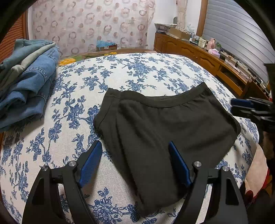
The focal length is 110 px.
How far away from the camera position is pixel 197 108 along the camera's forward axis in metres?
0.165

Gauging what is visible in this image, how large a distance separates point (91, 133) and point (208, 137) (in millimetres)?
166

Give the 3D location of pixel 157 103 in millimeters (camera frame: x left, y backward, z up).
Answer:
(-34, -158, 19)

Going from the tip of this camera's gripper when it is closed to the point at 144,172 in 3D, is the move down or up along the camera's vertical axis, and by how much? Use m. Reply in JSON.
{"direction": "down", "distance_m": 0.019}

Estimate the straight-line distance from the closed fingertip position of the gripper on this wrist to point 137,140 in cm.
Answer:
1.8

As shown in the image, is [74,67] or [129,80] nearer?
[129,80]

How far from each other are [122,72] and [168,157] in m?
0.207

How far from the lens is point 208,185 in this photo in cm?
9.3

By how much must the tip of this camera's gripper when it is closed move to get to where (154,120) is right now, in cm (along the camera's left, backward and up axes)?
(-2.6, -1.1, 2.9)

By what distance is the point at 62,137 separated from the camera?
12.2 centimetres

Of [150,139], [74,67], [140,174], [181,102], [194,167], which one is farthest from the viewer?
[74,67]

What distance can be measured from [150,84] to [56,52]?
25.7cm

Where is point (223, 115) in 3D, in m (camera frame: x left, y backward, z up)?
(-0.178, -0.159, 0.001)

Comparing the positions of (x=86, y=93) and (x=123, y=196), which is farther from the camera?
(x=86, y=93)

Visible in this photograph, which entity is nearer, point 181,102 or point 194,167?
point 194,167

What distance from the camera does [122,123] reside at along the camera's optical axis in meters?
0.128

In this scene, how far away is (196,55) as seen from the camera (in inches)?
42.52

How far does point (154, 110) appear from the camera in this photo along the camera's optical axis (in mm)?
153

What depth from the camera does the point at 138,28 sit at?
147.2cm

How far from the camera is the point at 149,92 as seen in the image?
0.632 ft

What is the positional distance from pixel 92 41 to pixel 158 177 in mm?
2036

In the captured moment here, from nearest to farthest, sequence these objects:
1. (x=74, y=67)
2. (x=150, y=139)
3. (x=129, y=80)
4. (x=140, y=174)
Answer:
(x=140, y=174) → (x=150, y=139) → (x=129, y=80) → (x=74, y=67)

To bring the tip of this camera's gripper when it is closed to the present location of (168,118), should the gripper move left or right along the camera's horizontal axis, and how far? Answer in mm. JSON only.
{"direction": "right", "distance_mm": 49}

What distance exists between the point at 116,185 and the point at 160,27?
2344mm

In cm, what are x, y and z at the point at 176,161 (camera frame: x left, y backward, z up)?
(-4.0, -9.0, -4.3)

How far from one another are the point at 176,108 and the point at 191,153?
7.4cm

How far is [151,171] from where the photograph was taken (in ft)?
0.305
